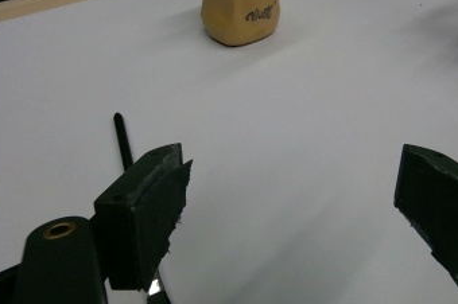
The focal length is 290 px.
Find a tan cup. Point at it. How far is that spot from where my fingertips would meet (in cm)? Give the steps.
Where the fingertips would meet: at (290, 162), depth ≈ 11.4 cm
Tan cup: at (240, 4), depth ≈ 27.3 cm
Ahead = object depth − fingertip depth = 27.3 − 11.4 = 15.9 cm
Right of the fingertips ≈ -3.3 cm
Down from the fingertips ≈ -13.7 cm
Distance = √(ahead² + right² + down²) = √(15.9² + (-3.3)² + (-13.7)²) = 21.2 cm
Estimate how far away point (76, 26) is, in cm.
31.2
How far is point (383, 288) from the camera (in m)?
0.168
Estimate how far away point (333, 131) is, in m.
0.244
